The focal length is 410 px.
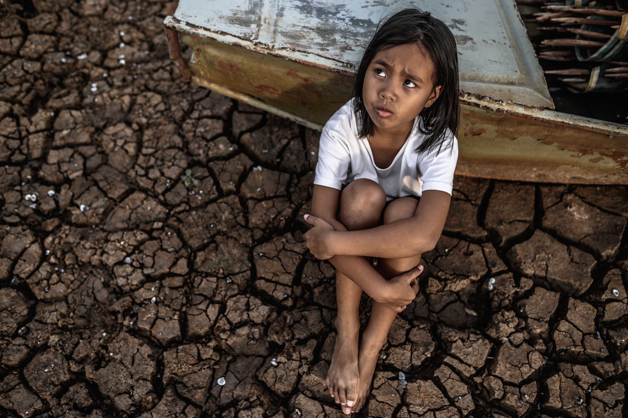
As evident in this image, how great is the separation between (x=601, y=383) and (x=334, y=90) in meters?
1.92

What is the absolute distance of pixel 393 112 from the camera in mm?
1621

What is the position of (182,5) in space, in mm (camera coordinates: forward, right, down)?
(2141, -677, -1049)

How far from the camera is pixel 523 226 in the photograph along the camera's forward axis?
237cm

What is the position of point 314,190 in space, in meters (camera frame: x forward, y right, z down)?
(1.87, 0.00, -0.09)

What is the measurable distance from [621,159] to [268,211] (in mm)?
1874

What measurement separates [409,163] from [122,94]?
6.91 feet

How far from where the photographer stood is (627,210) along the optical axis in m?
2.36

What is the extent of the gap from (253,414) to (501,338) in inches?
50.1

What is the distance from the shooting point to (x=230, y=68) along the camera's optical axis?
2.27 m

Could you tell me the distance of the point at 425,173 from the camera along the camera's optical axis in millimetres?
1766

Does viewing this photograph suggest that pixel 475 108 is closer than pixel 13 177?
Yes

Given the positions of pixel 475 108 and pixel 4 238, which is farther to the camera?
pixel 4 238

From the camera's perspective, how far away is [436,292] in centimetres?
222

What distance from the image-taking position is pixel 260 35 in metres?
2.03

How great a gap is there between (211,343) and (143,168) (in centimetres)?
119

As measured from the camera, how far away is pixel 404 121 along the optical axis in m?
1.69

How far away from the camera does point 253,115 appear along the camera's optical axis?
2736 millimetres

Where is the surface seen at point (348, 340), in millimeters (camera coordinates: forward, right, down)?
(1946, 163, 616)

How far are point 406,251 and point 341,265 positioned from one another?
29 cm
